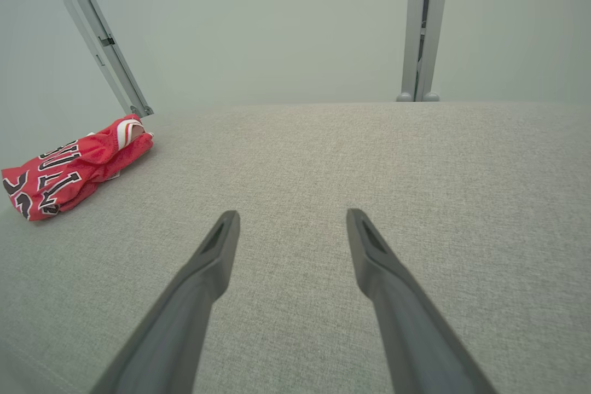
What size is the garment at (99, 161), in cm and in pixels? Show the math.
Real size ≈ 20.1 cm
Endpoints: (11, 200), (151, 139)
Size in pixels = √((151 - 11)² + (200 - 139)²) = 153 px
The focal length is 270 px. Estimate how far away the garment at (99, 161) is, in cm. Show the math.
Distance = focal length · real size / size in pixels = 270 · 20.1 / 153 = 35.5 cm
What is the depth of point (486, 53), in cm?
61.5
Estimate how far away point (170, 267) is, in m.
0.25
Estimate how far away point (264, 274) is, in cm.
22.5
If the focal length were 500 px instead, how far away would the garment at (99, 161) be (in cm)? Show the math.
Distance = focal length · real size / size in pixels = 500 · 20.1 / 153 = 65.7 cm
